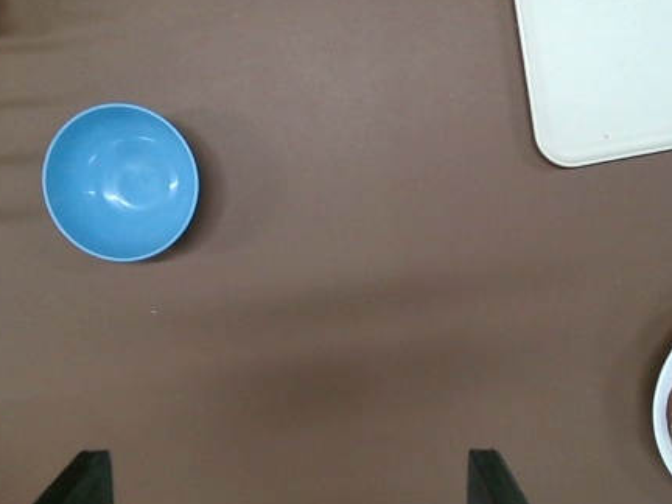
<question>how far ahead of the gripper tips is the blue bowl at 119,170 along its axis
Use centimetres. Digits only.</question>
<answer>39.4</answer>
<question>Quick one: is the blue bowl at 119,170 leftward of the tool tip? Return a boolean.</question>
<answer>True</answer>
